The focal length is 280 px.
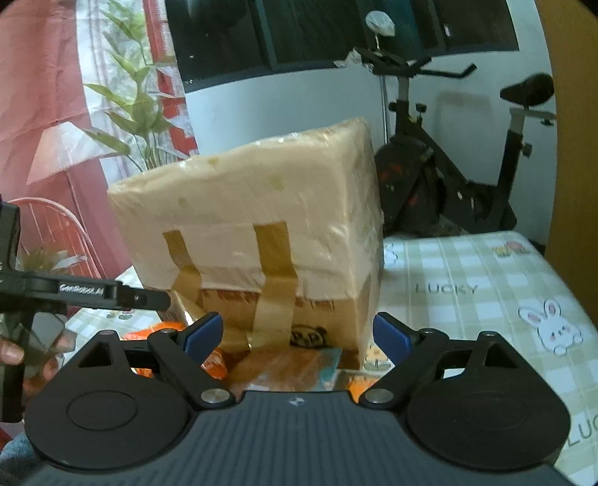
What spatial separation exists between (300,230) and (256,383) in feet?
0.41

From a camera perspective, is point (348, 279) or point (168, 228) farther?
point (168, 228)

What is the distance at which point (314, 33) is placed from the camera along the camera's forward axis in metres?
1.32

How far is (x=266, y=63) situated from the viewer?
126.3 centimetres

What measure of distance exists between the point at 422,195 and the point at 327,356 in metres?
1.20

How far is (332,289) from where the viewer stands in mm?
218

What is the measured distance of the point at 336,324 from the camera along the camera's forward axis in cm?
23.6

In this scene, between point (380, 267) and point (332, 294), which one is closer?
point (332, 294)

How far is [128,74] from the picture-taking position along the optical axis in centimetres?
59.5

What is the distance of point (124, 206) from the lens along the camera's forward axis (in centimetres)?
25.9

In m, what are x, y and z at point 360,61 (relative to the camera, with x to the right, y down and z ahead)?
(0.375, -1.097, 1.357)

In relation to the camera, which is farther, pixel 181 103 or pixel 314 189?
pixel 181 103

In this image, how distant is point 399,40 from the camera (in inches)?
50.38

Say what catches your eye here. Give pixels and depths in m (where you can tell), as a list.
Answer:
- exercise bike (449,180)
- plant (138,112): 0.662 m
- green checked cloth (486,284): 0.323 m
- brownish snack packet (295,366): 0.217 m
- orange bag (150,331)
- red wire chair (56,232)

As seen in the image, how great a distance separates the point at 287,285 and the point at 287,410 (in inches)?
6.87

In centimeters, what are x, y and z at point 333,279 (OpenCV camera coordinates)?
(2.8, 2.5, 21.3)

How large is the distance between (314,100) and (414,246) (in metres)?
1.15

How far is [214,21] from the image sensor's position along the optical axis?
1095 mm
